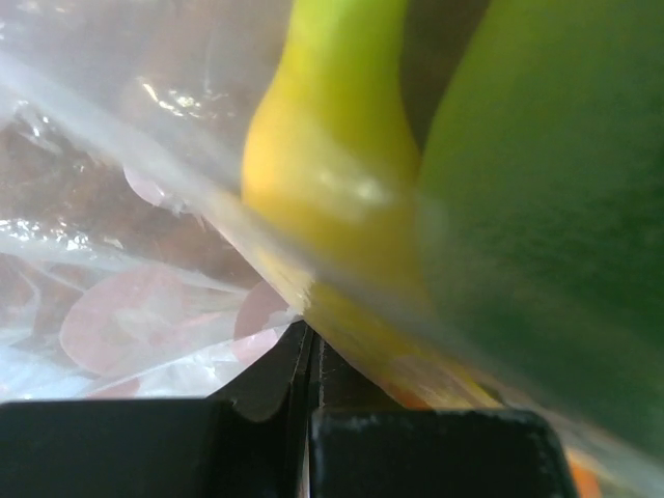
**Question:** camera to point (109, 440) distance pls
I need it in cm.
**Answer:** 3.1 centimetres

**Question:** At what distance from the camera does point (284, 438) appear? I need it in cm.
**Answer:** 4.9 centimetres

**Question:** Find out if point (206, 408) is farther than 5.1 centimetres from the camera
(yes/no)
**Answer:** No

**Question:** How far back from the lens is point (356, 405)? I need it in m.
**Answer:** 0.034 metres

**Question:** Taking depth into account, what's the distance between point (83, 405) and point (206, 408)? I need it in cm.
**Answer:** 1.0 centimetres

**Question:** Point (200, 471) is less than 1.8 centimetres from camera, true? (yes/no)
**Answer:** No

